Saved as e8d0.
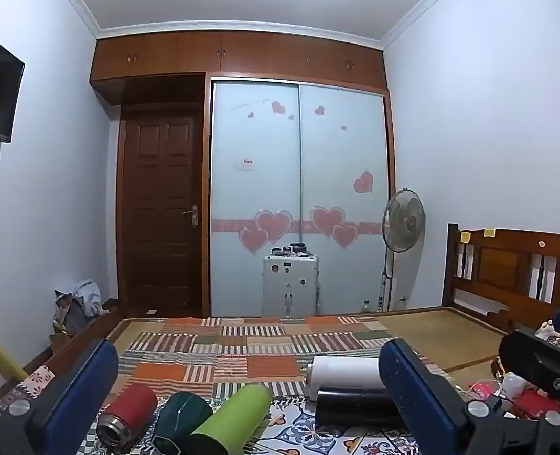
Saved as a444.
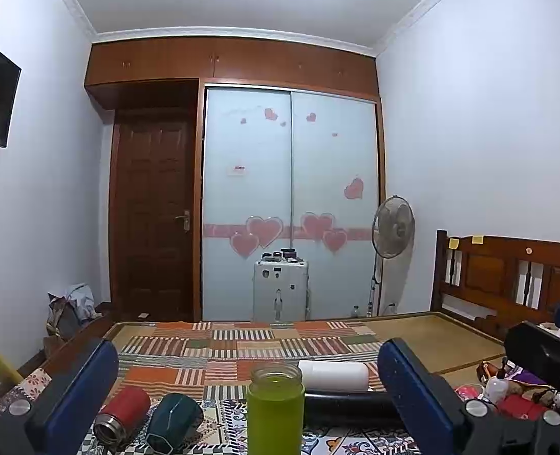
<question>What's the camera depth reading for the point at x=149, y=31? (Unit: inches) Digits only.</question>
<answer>83.0</answer>
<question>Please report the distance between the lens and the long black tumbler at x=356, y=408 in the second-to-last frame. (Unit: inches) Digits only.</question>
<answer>15.7</answer>
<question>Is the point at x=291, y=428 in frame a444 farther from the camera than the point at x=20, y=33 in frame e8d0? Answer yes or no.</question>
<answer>no</answer>
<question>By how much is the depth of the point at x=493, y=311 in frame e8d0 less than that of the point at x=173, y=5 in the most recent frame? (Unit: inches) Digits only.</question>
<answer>18.4</answer>
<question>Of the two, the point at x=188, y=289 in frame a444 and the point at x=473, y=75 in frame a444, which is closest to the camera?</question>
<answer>point at x=473, y=75 in frame a444</answer>
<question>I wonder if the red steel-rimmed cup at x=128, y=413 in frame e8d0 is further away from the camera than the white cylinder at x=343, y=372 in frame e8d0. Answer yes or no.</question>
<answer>no</answer>
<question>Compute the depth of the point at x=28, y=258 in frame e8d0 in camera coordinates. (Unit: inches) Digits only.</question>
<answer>52.7</answer>
